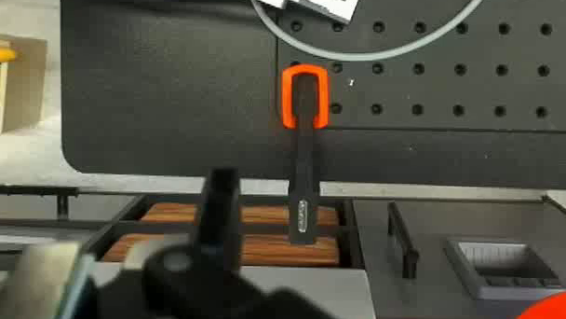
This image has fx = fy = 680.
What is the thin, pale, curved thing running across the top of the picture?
a cable or tube

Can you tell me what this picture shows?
A robot or gripper camera looks down at a dark surface with a perforated section, where a black tool with an orange end hangs over the edge above a toy-like kitchen unit.

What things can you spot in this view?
black-and-orange tool, dark board with holes, pale cable, wood-patterned strips, dark handle, grey basin shape

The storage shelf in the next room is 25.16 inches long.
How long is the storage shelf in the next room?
The storage shelf is 25.16 inches long.

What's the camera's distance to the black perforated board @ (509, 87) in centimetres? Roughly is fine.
41 cm

